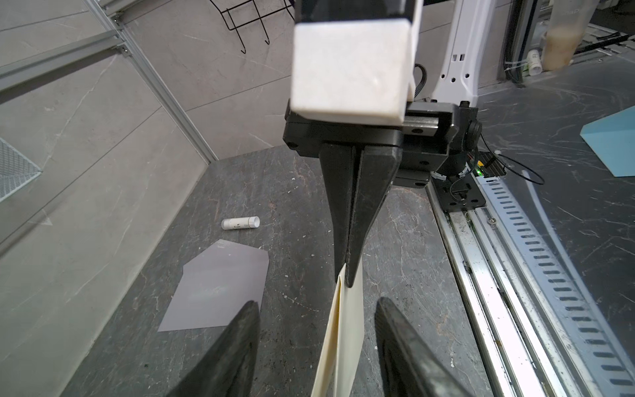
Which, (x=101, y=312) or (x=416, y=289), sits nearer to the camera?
(x=416, y=289)

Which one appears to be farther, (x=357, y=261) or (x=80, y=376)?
(x=80, y=376)

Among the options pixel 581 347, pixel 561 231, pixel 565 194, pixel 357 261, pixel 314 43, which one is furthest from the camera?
pixel 565 194

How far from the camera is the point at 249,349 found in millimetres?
78

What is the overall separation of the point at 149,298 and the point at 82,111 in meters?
0.447

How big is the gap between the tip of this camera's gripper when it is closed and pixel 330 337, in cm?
4.4

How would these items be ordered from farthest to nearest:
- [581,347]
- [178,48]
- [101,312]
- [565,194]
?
[178,48], [101,312], [565,194], [581,347]

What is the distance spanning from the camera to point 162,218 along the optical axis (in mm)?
676

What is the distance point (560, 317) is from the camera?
0.898 ft

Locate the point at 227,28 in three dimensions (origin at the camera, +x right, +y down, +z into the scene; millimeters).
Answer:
(-247, -411, 610)

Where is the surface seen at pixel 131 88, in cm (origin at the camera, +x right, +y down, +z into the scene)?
(-55.0, -27.5, 65.6)

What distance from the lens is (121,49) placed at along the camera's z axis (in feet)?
2.077

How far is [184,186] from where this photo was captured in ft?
2.528

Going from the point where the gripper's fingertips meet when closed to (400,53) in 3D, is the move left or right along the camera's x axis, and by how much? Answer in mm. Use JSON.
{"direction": "right", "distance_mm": 22}

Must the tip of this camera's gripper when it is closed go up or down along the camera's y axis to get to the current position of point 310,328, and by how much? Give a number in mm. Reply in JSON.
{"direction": "down", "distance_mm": 157}

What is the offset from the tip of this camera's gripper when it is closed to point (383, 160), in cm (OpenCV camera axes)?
(3.6, -6.5, 2.3)

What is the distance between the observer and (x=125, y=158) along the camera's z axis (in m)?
0.610

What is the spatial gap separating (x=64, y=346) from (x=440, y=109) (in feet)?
2.418

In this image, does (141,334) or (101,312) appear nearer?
(141,334)

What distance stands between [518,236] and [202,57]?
2.811 ft

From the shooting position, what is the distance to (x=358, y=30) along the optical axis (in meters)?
0.058

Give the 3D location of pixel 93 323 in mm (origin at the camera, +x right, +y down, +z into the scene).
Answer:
(-491, 279, 486)

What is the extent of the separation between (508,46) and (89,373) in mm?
1160

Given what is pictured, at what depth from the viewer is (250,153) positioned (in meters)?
0.810

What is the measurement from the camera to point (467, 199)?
40.7 cm

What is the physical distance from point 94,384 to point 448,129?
0.656 metres

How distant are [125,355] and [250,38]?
29.08 inches
